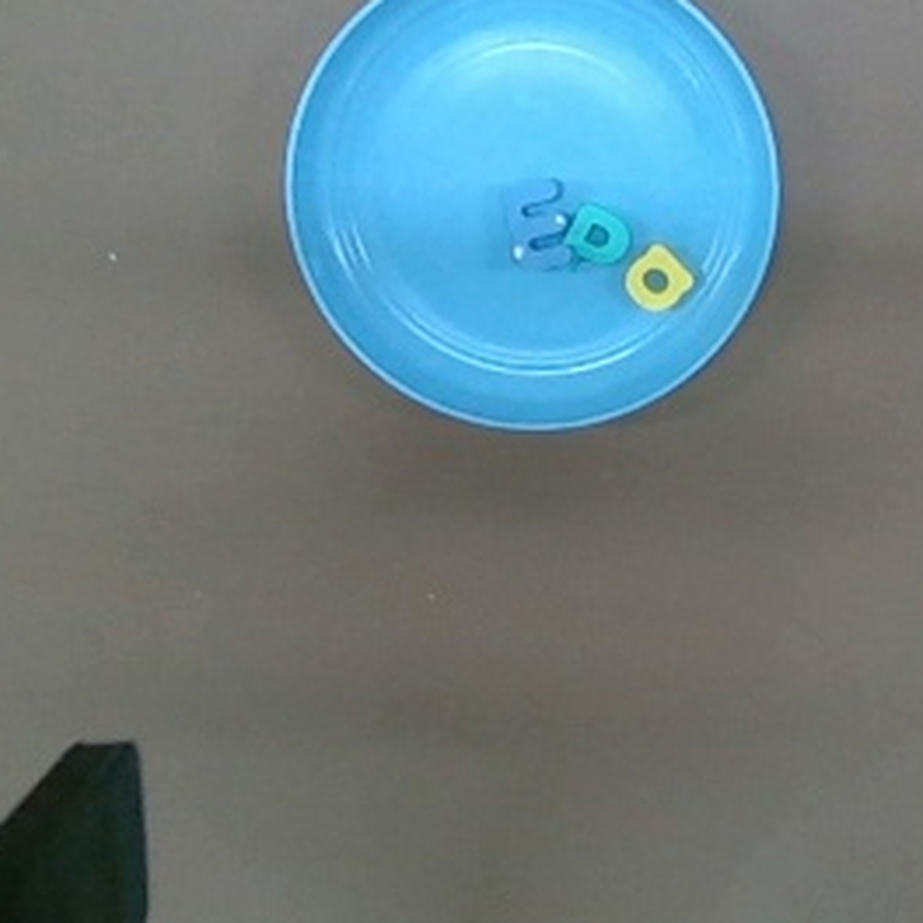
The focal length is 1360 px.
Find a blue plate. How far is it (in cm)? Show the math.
Position in the image: (508, 68)
Opposite edges: (288, 187), (777, 187)
Size in the image = 777 - 288 = 489 px
Real size ≈ 19.6 cm
Depth = focal length × real size / size in the image = 1360 × 19.6 / 489 = 54.5 cm
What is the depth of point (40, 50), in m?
0.550
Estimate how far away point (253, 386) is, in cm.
58.1
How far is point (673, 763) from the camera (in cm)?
62.3
